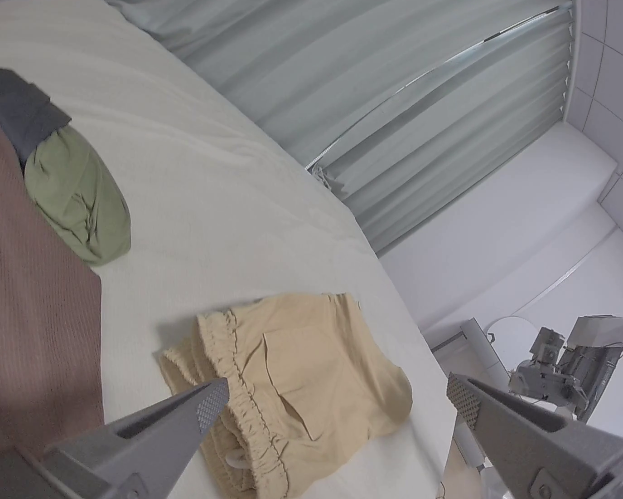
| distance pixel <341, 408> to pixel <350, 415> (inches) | 0.8 |
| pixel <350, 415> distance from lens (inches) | 10.9 |
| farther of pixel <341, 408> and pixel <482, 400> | pixel <341, 408> |
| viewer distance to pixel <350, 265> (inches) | 31.2 |
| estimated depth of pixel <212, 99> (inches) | 29.5 |
